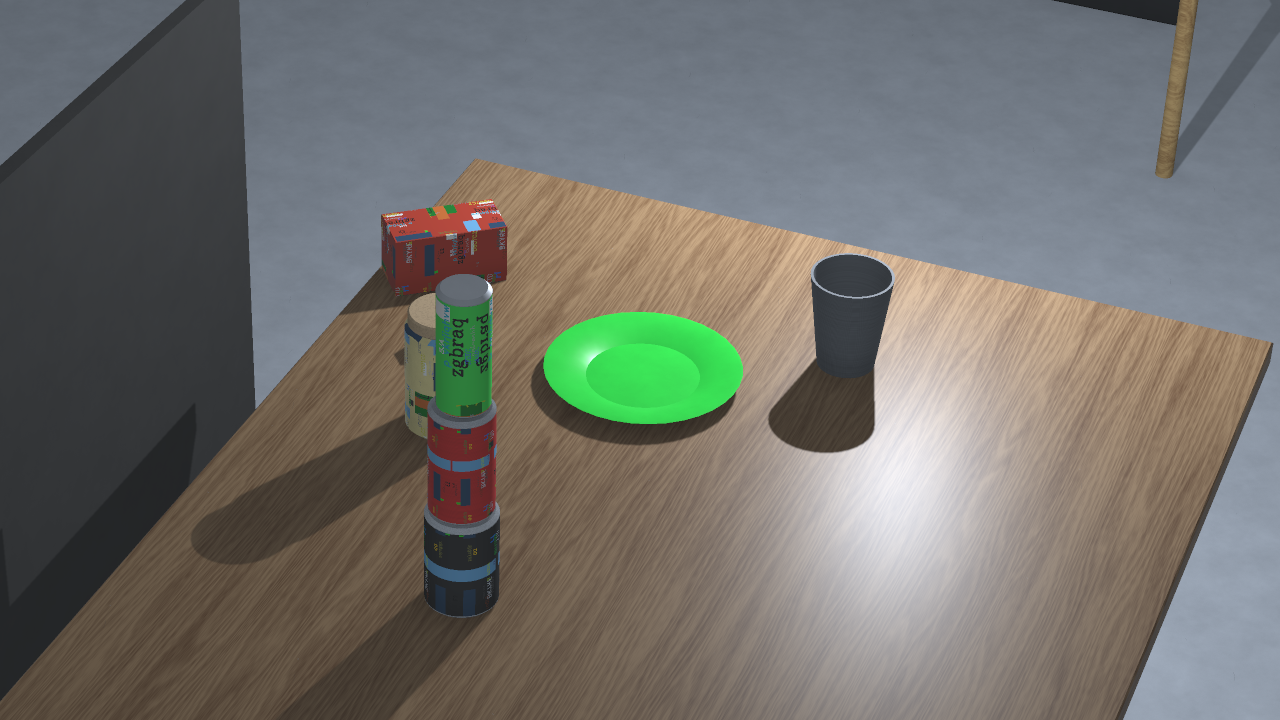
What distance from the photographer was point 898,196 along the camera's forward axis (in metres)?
5.049

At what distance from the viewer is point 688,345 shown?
11.634ft

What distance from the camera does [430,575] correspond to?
10.272 feet

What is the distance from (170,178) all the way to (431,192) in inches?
46.91

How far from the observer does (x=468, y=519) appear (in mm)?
3081

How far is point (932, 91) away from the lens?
5.335 meters

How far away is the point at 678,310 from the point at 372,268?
128.4 cm

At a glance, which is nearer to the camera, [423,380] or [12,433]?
[423,380]

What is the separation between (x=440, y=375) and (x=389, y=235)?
0.627 m

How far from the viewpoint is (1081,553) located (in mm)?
3269

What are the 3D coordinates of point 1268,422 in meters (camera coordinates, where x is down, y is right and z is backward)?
(0.089, 0.896, -4.564)

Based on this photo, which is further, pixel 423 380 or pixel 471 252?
pixel 471 252

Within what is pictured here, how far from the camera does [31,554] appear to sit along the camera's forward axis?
12.231 ft

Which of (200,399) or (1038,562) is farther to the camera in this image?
(200,399)

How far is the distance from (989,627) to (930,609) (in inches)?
2.45

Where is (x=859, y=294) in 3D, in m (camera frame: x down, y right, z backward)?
(-0.072, 0.242, -3.536)

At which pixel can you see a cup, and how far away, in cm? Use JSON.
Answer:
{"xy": [849, 312], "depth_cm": 345.7}

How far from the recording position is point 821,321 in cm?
348.6
